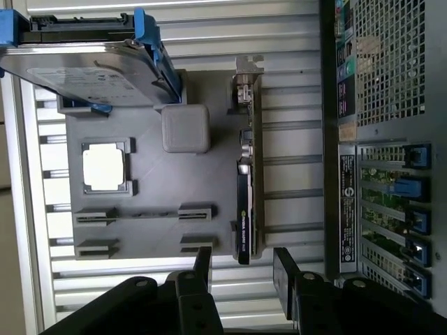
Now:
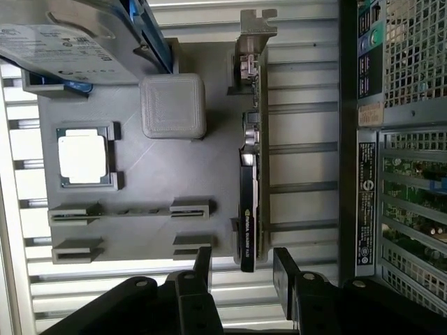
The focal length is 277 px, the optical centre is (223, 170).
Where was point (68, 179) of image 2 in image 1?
[90, 186]
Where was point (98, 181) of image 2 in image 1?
[116, 188]
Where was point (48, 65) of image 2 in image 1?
[80, 92]
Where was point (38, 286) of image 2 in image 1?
[60, 282]
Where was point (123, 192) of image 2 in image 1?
[137, 198]
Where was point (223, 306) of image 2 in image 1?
[224, 300]
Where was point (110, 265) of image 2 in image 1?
[124, 263]
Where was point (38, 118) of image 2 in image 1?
[65, 134]
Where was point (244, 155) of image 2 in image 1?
[241, 166]
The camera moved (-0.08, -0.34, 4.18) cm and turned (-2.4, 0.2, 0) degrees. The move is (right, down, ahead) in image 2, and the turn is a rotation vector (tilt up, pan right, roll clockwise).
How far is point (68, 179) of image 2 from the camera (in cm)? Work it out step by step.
Match in image 1: (90, 186)
Lens distortion: small
With the camera's turn undone = (90, 186) rotated by (2.4, -0.2, 0) degrees = (89, 174)
Parallax in x = 89 − 68 = 21 px
Pixels from centre = 89 − 223 = -134 px
Depth = (focal length × move right − pixels from centre × move ahead) / parallax = (277 × (-0.08) − (-134) × 4.18) / 21 = (-22.16 − (-560.12)) / 21 = 537.96 / 21 = 25.6 cm
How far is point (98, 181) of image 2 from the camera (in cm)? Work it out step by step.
Match in image 1: (116, 188)
Lens distortion: small
With the camera's turn undone = (116, 188) rotated by (2.4, -0.2, 0) degrees = (115, 176)
Parallax in x = 115 − 98 = 17 px
Pixels from centre = 115 − 223 = -108 px
Depth = (focal length × move right − pixels from centre × move ahead) / parallax = (277 × (-0.08) − (-108) × 4.18) / 17 = (-22.16 − (-451.44)) / 17 = 429.28 / 17 = 25.3 cm
